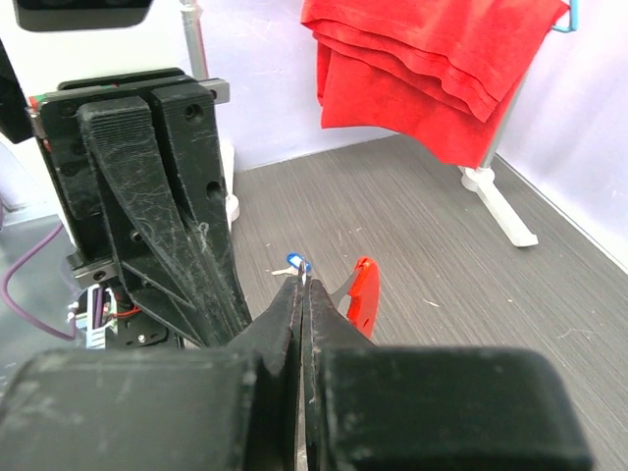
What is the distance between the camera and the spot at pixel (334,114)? The spot at pixel (334,114) sits about 66.4 centimeters away.
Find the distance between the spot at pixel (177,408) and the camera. It's about 3.2 centimeters away.
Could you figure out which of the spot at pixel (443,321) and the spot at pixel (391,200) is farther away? I think the spot at pixel (391,200).
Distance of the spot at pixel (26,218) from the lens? Looks like 74.1 centimeters.
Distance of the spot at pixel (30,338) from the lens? Roughly 57.4 centimeters.
